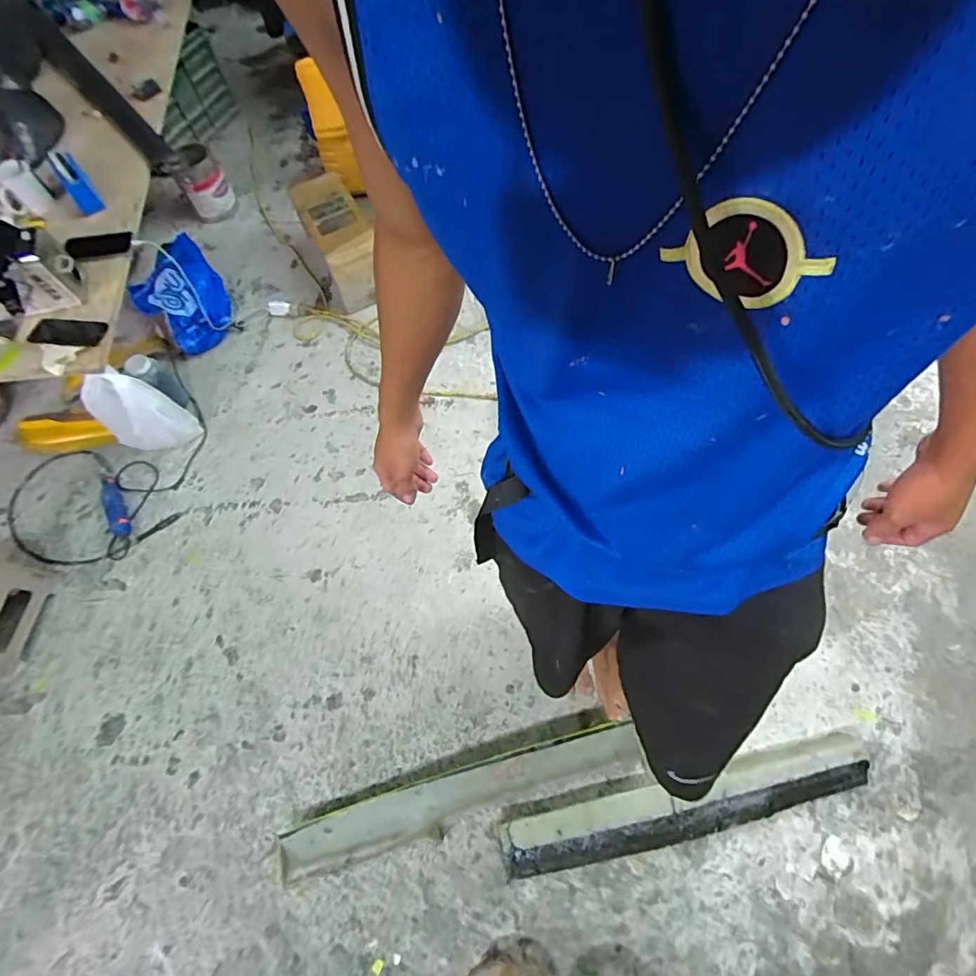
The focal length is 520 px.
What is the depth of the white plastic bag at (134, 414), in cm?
139.2
